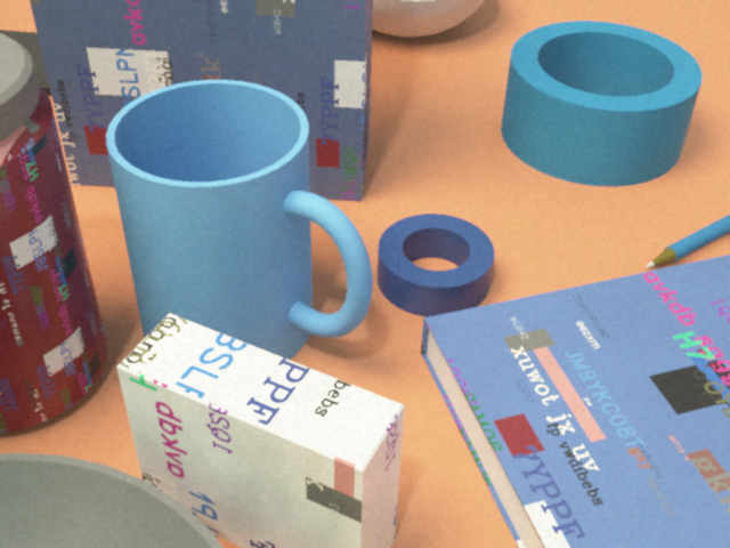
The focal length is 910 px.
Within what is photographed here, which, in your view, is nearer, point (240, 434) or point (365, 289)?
point (240, 434)

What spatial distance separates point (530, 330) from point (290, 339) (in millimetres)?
103

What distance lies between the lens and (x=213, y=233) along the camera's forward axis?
33.9 centimetres

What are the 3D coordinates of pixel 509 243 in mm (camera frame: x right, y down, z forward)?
(74, -15, 467)

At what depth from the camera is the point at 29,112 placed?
0.30 m

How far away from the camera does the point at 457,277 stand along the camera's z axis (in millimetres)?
417

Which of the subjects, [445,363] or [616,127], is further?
[616,127]

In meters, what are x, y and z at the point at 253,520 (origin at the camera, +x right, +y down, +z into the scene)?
(-0.038, 0.084, 0.313)

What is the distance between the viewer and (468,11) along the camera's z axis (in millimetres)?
614

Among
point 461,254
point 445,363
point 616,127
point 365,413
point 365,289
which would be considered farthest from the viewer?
point 616,127

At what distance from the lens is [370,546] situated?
0.992 feet

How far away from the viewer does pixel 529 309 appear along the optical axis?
0.40m

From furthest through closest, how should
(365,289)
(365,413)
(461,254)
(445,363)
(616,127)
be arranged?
(616,127) > (461,254) > (445,363) > (365,289) > (365,413)

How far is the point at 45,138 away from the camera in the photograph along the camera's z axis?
31.1 cm

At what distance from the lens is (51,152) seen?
31.7 centimetres

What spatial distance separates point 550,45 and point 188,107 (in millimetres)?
247

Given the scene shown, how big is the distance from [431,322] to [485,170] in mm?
155

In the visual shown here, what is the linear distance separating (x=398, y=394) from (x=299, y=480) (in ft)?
0.36

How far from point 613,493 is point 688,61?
0.29 m

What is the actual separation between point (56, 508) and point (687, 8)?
58.2 centimetres

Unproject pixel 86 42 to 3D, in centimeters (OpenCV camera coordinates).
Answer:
(-13.4, -11.1, 44.0)

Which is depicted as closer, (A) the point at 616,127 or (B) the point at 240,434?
(B) the point at 240,434

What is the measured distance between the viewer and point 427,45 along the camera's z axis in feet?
2.07
